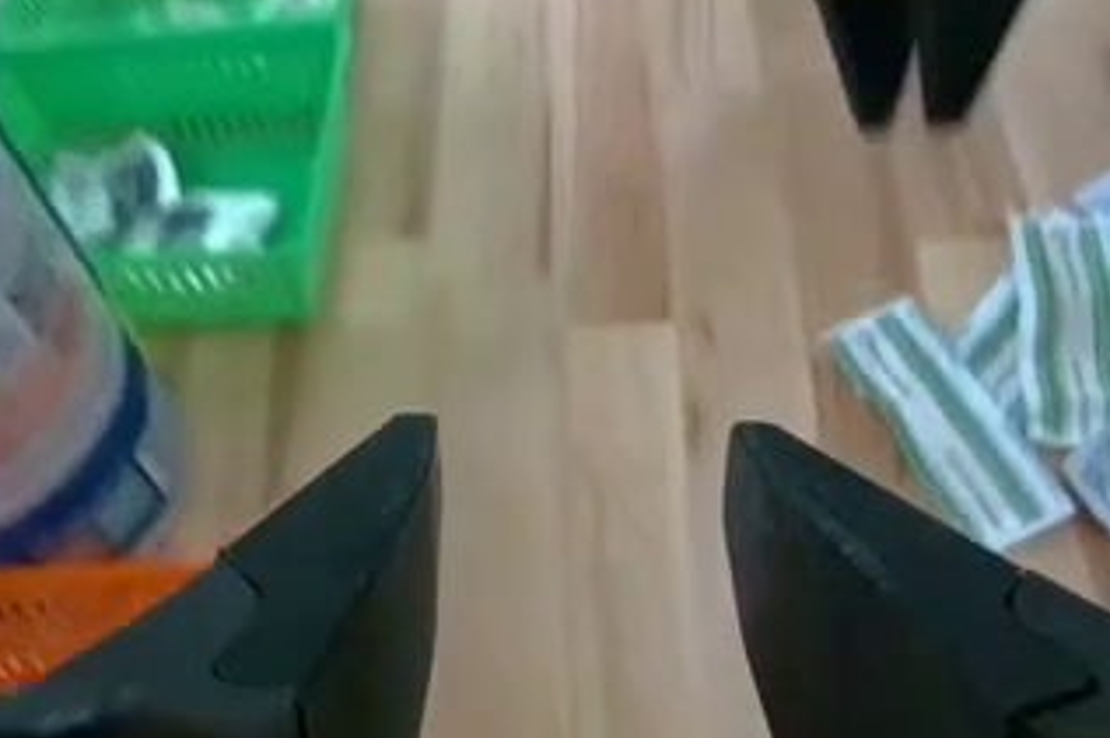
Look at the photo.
The green-and-white strip at pixel (989, 480) has a depth from the camera of 14.2in.
End to end, the green-and-white strip at pixel (989, 480) spans about 3.6in.
